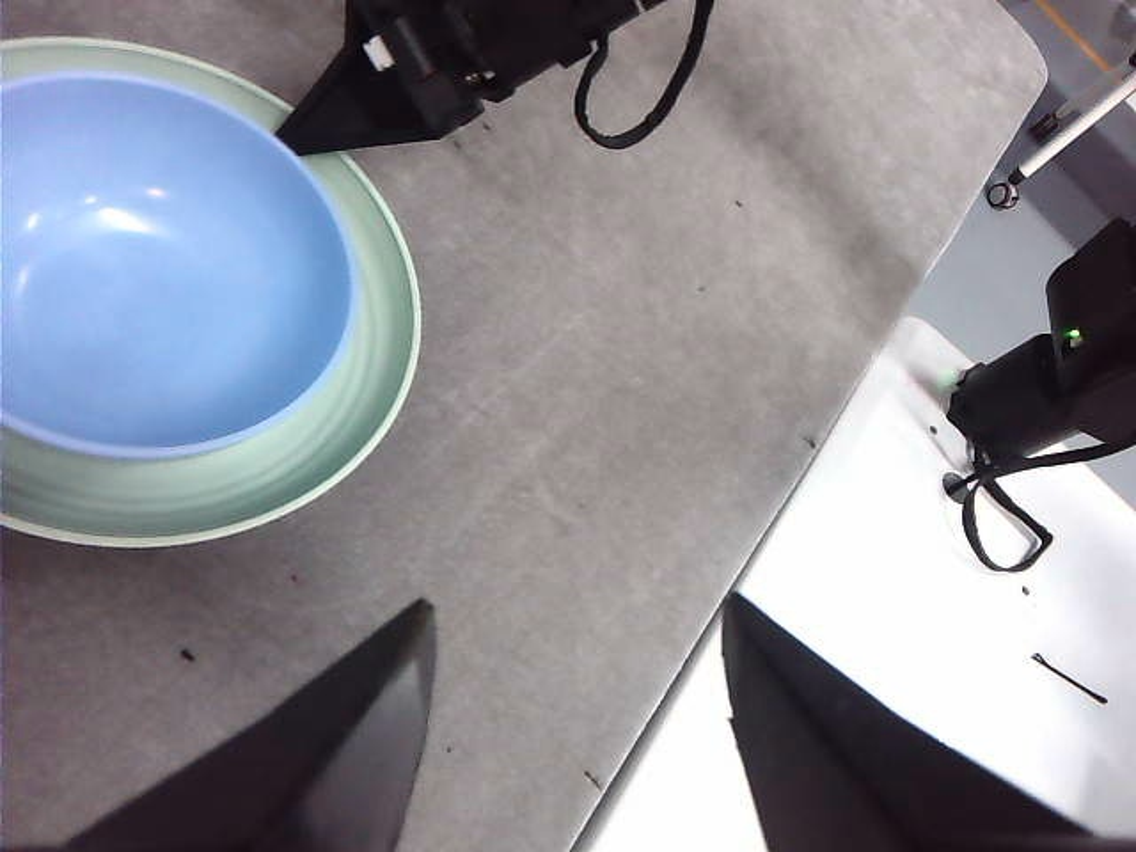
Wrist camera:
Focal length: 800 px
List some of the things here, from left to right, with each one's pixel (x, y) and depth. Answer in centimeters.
1. green plate: [47, 492]; 25.1 cm
2. blue bowl: [178, 281]; 30.5 cm

